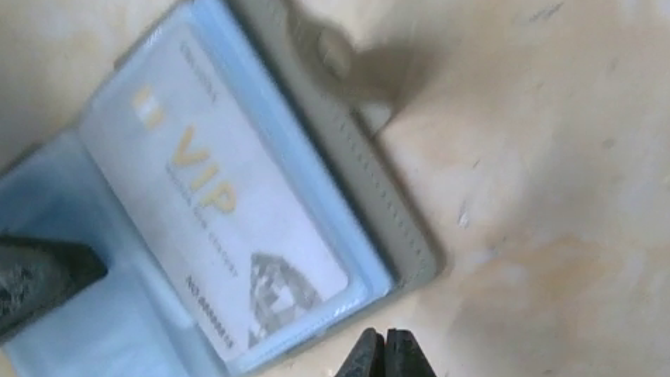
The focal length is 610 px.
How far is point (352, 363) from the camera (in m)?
0.118
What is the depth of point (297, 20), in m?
0.163
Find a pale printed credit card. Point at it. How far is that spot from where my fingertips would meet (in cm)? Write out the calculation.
Where the fingertips would meet: pixel (389, 340), depth ≈ 14.9 cm
Pale printed credit card: pixel (171, 138), depth ≈ 17.8 cm
Ahead = object depth - fingertip depth = 17.8 - 14.9 = 2.9 cm
Right of the fingertips ≈ -6.5 cm
Down from the fingertips ≈ -5.5 cm
Total distance = √(ahead² + right² + down²) = √(2.9² + (-6.5)² + (-5.5)²) = 9.0 cm
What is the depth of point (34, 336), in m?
0.218
